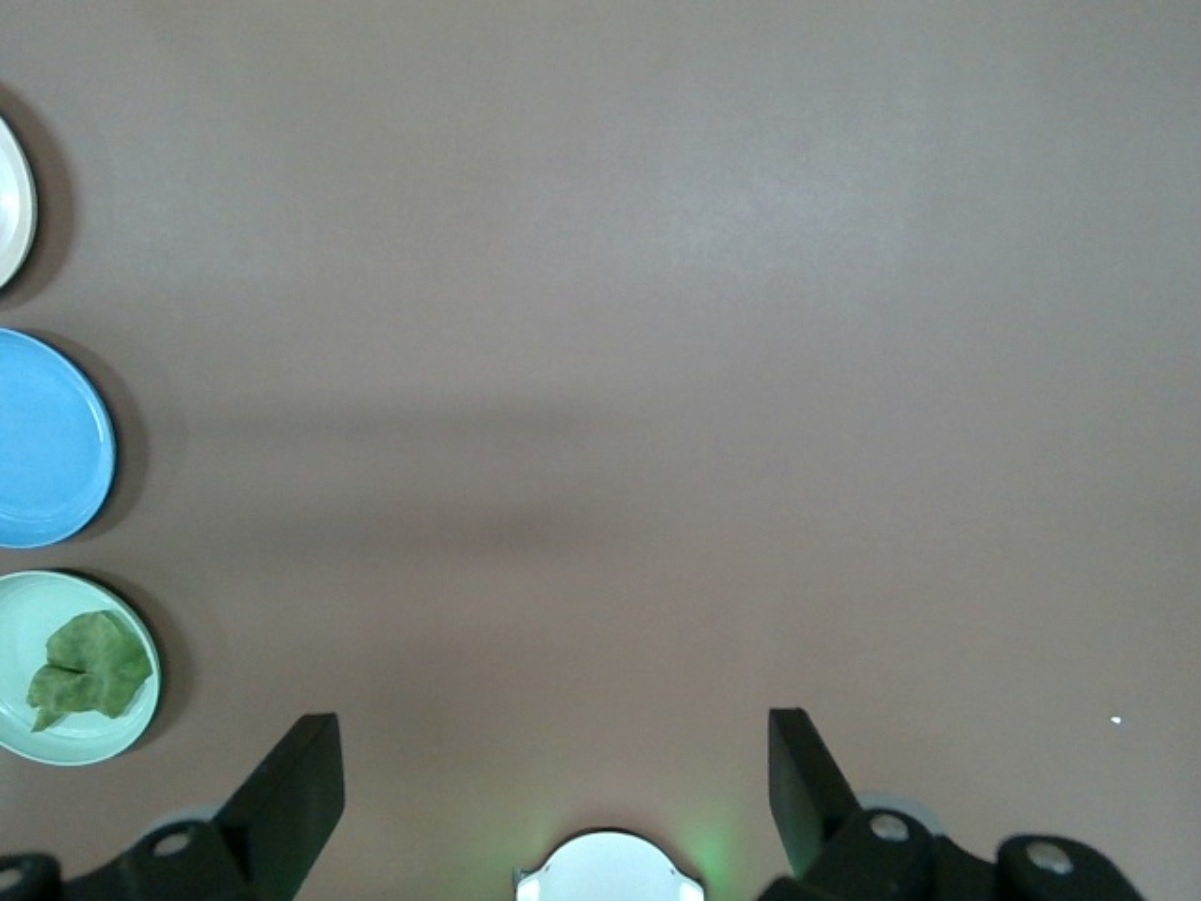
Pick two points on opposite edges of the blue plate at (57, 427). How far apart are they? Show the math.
Actual span ≈ 17.2 cm
Opposite edges: (58, 351), (58, 541)
Span in pixels = 541 - 351 = 190 px
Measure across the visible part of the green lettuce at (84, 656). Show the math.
Actual span ≈ 9.4 cm
Opposite edges: (77, 617), (94, 711)
Span in pixels = sqrt((94 - 77)^2 + (711 - 617)^2) = 96 px
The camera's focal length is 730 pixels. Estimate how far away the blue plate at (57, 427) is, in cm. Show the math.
Distance from the camera = focal length * actual span / span in pixels = 730 * 17.2 / 190 = 66.1 cm
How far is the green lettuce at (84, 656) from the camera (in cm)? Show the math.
Distance from the camera = focal length * actual span / span in pixels = 730 * 9.4 / 96 = 71.5 cm
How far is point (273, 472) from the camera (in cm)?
65.2
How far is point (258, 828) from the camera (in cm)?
11.4
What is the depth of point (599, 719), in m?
0.70
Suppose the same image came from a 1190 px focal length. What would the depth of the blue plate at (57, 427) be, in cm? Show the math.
Distance from the camera = focal length * actual span / span in pixels = 1190 * 17.2 / 190 = 107.7 cm
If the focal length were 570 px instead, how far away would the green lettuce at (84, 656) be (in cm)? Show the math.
Distance from the camera = focal length * actual span / span in pixels = 570 * 9.4 / 96 = 55.8 cm
